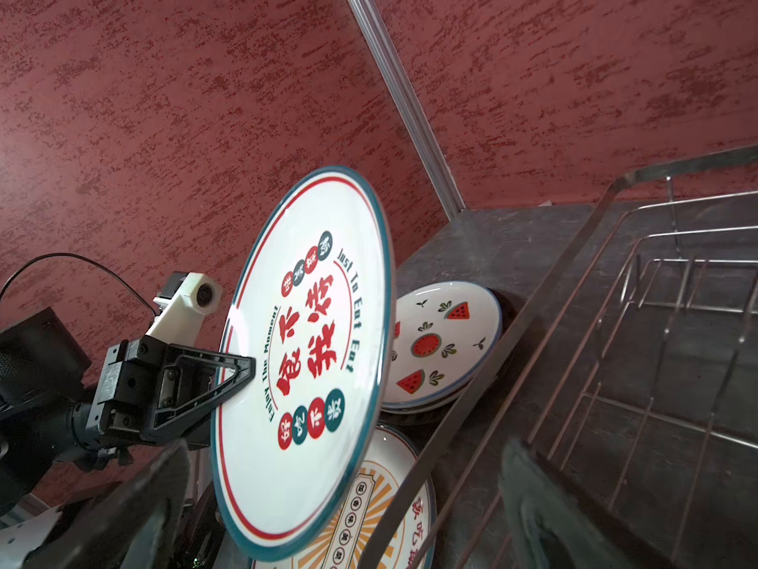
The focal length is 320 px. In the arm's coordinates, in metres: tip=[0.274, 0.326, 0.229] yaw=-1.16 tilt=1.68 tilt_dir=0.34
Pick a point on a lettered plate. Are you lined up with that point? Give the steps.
Lettered plate: pixel (310, 318)
Spot straight below the gripper: below the picture
Gap right in the picture: about -0.017 m
Gap up in the picture: about 0.101 m
Picture right, in the arm's axes = (cos(yaw), sin(yaw)) = (cos(-1.16), sin(-1.16)) = (0.399, -0.917)
Picture up, in the arm's axes = (-sin(yaw), cos(yaw)) = (0.917, 0.399)
Move = gap right * picture right + gap up * picture up = -0.017 * (0.399, -0.917) + 0.101 * (0.917, 0.399) = (0.086, 0.056) m
New position = tip + move = (0.274, 0.326) + (0.086, 0.056) = (0.360, 0.382) m
Length of the move = sqrt(0.086^2 + 0.056^2) = 0.103 m
Lined up (within 0.02 m)? 0.103 >= 0.02, so no
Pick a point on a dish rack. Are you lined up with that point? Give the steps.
Dish rack: pixel (666, 421)
Spot straight below the gripper: below the picture
Gap right in the picture: about 0.158 m
Gap up in the picture: about 0.115 m
Picture right, in the arm's axes = (cos(yaw), sin(yaw)) = (cos(-1.16), sin(-1.16)) = (0.399, -0.917)
Picture up, in the arm's axes = (-sin(yaw), cos(yaw)) = (0.917, 0.399)
Move = gap right * picture right + gap up * picture up = 0.158 * (0.399, -0.917) + 0.115 * (0.917, 0.399) = (0.168, -0.099) m
New position = tip + move = (0.274, 0.326) + (0.168, -0.099) = (0.442, 0.227) m
Length of the move = sqrt(0.168^2 + (-0.099)^2) = 0.195 m
Lined up (within 0.02 m)? 0.195 >= 0.02, so no
